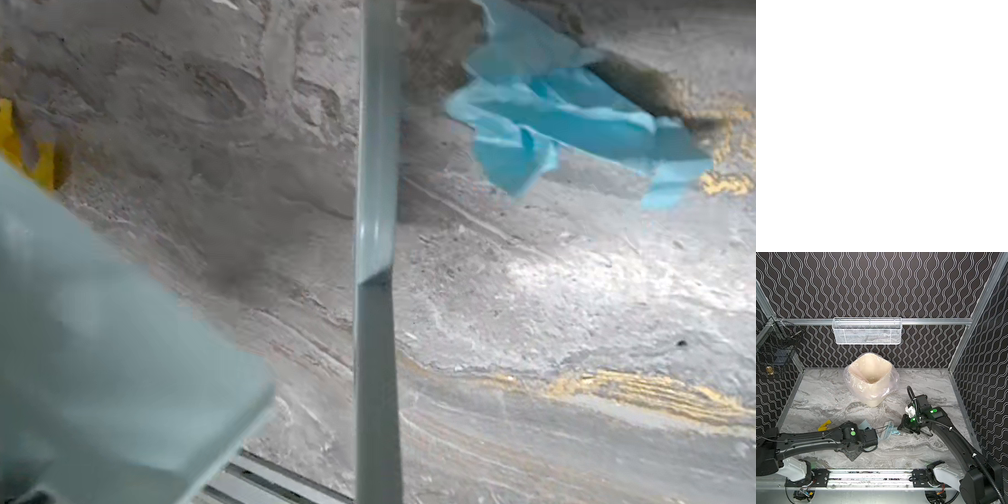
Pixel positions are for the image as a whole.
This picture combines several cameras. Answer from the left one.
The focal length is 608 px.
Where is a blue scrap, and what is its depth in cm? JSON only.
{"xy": [557, 118], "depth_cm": 18.6}
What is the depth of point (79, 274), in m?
0.212
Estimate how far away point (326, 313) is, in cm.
28.8
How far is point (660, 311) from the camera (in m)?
0.191
